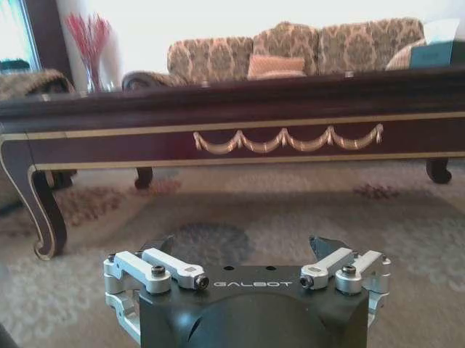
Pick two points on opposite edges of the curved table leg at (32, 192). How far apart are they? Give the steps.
True size: about 37.9 cm
Opposite edges: (13, 141), (56, 253)
Apparent size = sqrt((56 - 13)^2 + (253 - 141)^2) = 120 px
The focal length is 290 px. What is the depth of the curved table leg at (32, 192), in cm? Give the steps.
Distance = focal length * true size / apparent size = 290 * 37.9 / 120 = 91.6 cm
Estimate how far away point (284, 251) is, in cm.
88.6
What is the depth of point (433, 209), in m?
1.096
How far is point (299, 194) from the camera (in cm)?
135.3
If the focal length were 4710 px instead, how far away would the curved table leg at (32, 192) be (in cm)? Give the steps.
Distance = focal length * true size / apparent size = 4710 * 37.9 / 120 = 1487.6 cm
